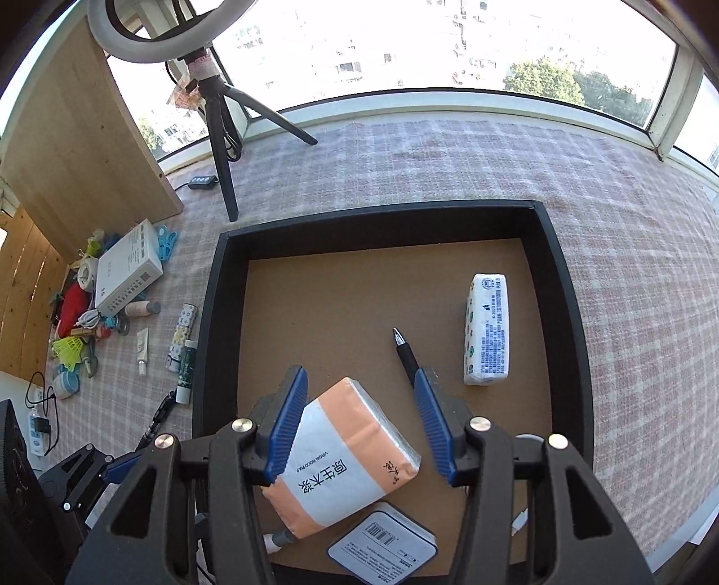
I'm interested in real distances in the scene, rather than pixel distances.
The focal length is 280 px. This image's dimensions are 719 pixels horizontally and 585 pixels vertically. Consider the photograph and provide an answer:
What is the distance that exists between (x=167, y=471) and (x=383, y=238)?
0.792 feet

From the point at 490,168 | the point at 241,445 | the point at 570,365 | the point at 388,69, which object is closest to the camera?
the point at 241,445

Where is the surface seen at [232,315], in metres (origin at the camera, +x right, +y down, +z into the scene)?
(-0.126, 0.015, 0.251)

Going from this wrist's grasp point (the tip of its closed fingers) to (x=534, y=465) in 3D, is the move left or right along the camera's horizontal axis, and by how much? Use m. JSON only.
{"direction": "right", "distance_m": 0.049}

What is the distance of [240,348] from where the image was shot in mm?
254

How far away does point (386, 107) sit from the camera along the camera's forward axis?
346 mm

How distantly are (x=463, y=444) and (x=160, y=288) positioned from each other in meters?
0.395

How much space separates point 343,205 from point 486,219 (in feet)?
0.510

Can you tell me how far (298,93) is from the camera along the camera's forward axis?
35.0cm

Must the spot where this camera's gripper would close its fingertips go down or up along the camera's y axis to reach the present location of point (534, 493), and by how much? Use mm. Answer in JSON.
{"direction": "down", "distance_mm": 20}

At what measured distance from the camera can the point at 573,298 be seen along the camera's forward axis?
0.171 meters

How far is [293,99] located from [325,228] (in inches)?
11.78

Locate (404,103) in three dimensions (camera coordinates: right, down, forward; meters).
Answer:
(0.067, -0.300, 0.342)

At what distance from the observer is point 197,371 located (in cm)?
20.3

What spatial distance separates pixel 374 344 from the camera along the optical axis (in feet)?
0.768

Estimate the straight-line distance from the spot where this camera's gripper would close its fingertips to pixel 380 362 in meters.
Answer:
0.101

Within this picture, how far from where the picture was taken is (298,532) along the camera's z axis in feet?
0.470

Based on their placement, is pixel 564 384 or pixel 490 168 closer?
pixel 564 384

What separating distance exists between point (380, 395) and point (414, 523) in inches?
4.55

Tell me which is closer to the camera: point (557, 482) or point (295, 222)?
point (557, 482)

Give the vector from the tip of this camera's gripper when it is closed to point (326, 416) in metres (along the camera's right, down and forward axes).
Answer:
(-0.024, 0.042, 0.045)

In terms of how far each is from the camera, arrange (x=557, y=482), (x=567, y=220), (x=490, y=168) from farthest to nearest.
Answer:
(x=490, y=168) > (x=567, y=220) > (x=557, y=482)

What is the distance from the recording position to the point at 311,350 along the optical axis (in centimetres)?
24.2

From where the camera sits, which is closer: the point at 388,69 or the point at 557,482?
the point at 557,482

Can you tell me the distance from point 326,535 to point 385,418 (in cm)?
12.8

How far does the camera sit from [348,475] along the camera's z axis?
154mm

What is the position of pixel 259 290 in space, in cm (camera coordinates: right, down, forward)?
(-10.4, -0.9, 27.4)
